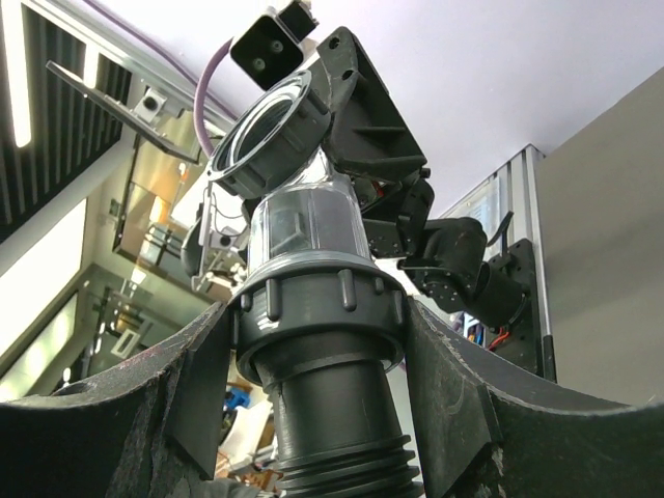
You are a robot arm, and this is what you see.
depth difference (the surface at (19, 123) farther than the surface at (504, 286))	90 inches.
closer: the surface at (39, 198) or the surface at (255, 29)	The surface at (255, 29).
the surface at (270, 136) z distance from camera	6 inches.
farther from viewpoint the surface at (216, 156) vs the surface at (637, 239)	The surface at (637, 239).
